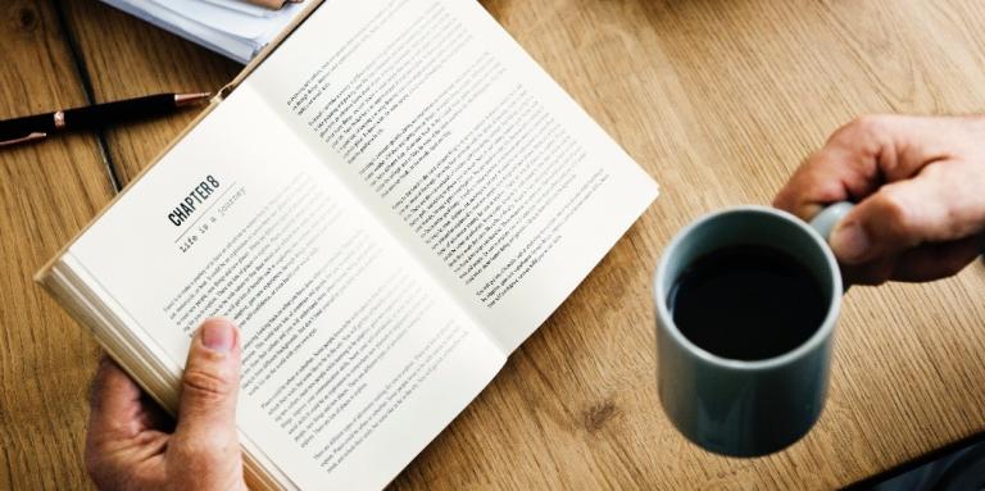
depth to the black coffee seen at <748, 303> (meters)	0.68
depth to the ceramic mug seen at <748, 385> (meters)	0.62
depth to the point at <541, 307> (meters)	0.82
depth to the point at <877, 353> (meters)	0.81
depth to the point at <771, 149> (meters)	0.86
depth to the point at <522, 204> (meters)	0.83
